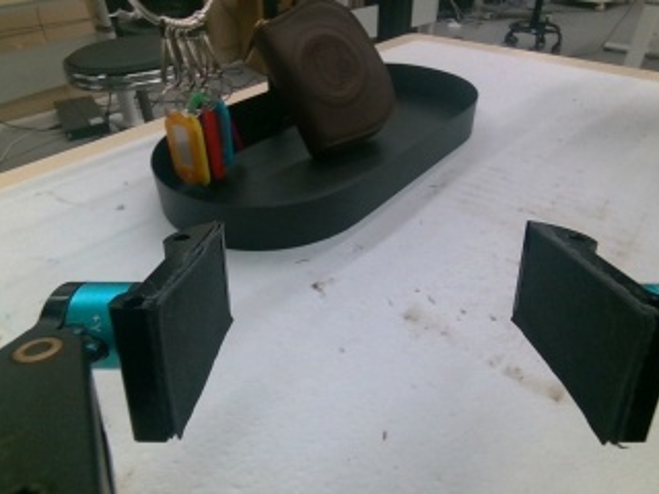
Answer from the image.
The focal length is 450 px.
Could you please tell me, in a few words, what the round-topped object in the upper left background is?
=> A dark-topped stool
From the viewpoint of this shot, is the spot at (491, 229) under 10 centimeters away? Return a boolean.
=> false
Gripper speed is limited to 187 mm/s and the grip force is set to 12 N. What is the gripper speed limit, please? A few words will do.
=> 187 mm/s
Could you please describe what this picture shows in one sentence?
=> A robot gripper's two black fingers are open over a white work surface, with a dark oval tray ahead holding a brown case and a bunch of colourful key tags on rings.
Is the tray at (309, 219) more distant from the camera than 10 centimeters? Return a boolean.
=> true
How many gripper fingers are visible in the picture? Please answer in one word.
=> Two
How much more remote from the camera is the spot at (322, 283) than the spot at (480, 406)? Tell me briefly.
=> 6.0 centimeters behind.
